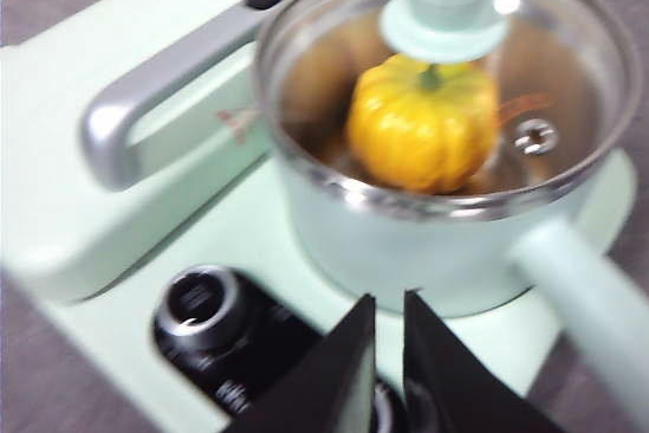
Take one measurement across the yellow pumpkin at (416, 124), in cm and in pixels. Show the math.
Actual span: about 7.7 cm
Opposite edges: (349, 116), (497, 134)
Apparent span = sqrt((497 - 349)^2 + (134 - 116)^2) = 149 px
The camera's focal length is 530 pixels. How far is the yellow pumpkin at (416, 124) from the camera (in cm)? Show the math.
Distance from the camera = focal length * actual span / apparent span = 530 * 7.7 / 149 = 27.4 cm
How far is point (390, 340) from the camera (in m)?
0.24
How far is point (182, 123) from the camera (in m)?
0.28
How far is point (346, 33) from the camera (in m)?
0.28
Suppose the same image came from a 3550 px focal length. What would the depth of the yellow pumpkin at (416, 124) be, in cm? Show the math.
Distance from the camera = focal length * actual span / apparent span = 3550 * 7.7 / 149 = 183.5 cm
